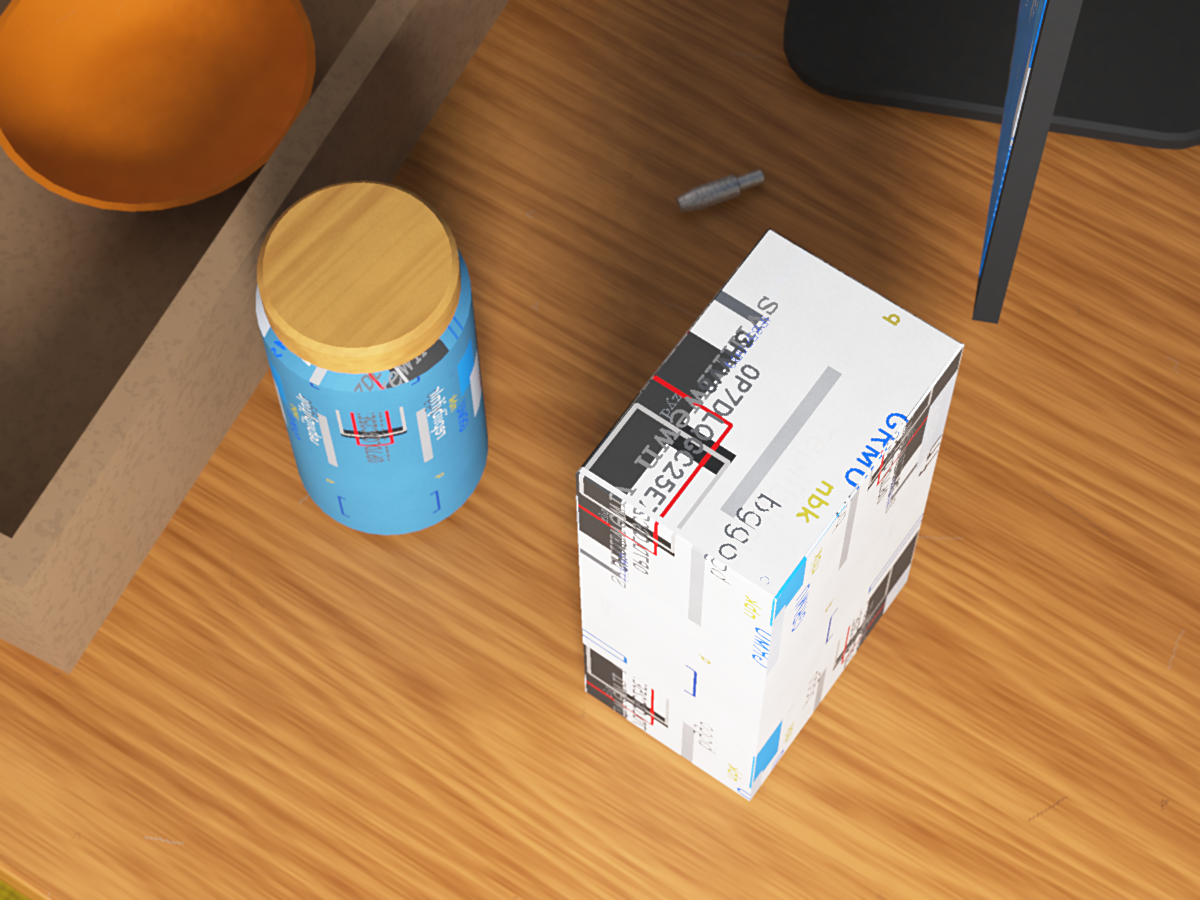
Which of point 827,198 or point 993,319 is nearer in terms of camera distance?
point 993,319

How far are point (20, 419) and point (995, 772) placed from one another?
35.9 centimetres

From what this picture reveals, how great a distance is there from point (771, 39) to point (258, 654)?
0.306m

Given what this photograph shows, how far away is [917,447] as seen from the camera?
0.775m

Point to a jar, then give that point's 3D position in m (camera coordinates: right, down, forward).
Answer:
(374, 355), at (-0.068, -0.028, 0.795)

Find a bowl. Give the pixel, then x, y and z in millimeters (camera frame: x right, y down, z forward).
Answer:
[150, 94], at (-167, -132, 984)

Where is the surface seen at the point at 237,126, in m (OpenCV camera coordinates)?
(-0.134, -0.119, 0.978)

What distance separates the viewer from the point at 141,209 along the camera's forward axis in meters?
0.937

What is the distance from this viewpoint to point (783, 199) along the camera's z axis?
0.970 metres

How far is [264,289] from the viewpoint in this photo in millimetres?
803

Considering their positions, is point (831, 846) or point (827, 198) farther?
point (827, 198)

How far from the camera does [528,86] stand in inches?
39.07

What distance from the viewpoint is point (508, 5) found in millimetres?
1008

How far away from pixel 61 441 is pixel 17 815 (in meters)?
0.135

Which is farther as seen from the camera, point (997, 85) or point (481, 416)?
point (997, 85)

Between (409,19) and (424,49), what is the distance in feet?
0.092

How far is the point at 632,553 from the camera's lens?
0.754 metres

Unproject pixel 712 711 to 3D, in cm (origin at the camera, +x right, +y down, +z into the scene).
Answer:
(3.5, 8.1, 82.1)

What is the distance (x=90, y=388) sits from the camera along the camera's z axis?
0.936m
